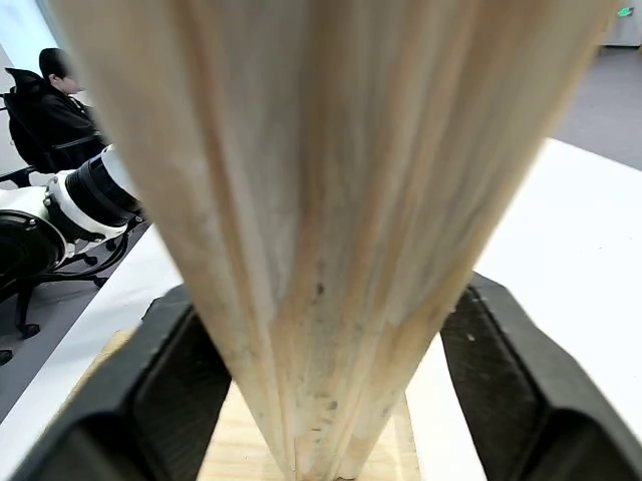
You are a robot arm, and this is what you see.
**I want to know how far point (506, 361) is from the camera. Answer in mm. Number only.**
57

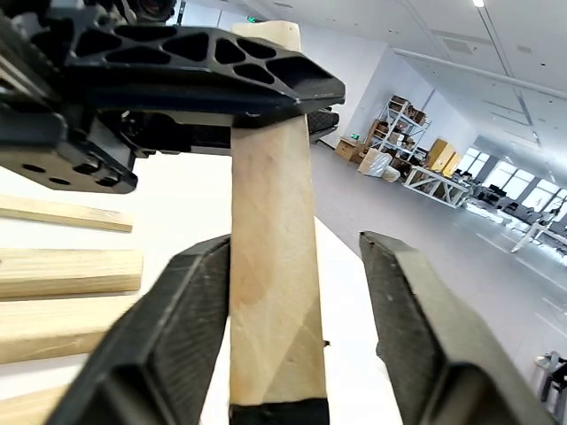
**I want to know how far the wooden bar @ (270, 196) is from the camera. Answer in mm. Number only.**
89

